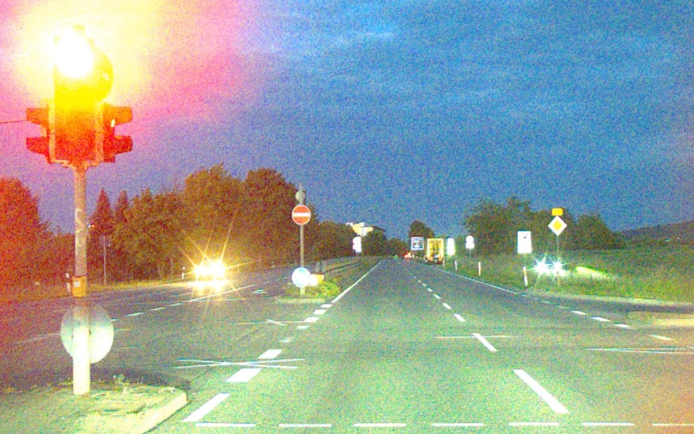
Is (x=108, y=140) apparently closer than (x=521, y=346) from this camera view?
Yes

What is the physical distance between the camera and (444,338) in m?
20.3

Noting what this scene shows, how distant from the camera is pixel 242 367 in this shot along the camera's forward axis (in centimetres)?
1506

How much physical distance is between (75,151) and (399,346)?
9.09 meters

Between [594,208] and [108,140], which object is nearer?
[108,140]

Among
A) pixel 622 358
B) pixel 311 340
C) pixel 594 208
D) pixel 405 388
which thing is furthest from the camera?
pixel 594 208

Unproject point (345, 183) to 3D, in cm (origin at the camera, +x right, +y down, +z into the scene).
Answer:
(-2, -103, 3536)

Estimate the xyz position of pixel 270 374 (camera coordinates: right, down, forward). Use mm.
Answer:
(-989, 1947, 14068)

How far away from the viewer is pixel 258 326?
2372cm

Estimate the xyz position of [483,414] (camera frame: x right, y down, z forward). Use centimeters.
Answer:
(132, 182, 1033)

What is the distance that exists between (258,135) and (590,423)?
2621 centimetres

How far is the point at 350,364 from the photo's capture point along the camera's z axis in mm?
15378

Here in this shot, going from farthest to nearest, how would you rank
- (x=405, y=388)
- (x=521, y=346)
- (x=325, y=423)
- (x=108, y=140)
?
(x=521, y=346) → (x=405, y=388) → (x=108, y=140) → (x=325, y=423)

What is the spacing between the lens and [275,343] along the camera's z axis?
747 inches

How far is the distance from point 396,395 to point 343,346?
6.64m

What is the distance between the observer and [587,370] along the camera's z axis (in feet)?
47.3

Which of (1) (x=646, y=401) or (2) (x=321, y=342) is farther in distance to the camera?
(2) (x=321, y=342)

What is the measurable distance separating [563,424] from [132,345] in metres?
11.1

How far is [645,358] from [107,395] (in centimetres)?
889

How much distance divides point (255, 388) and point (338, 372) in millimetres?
1876

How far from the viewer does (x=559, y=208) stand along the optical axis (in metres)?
45.6

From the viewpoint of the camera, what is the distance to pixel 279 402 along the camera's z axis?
1136 centimetres

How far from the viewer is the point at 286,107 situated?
115 feet
